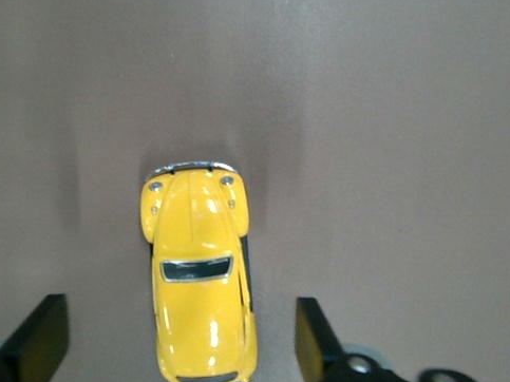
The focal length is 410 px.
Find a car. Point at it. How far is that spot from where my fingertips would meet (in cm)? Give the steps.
Where the fingertips would meet: at (185, 307), depth ~ 16.4 cm
Car: at (194, 215), depth ~ 16.6 cm
Forward = object depth - fingertip depth = 16.6 - 16.4 = 0.2 cm
Right of the fingertips ~ 0.4 cm
Down from the fingertips ~ -3.7 cm
Straight-line distance = sqrt(forward**2 + right**2 + down**2) = sqrt(0.2**2 + 0.4**2 + (-3.7)**2) = 3.7 cm
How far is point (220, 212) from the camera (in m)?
0.168
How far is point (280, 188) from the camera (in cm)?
19.0
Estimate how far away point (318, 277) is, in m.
0.194
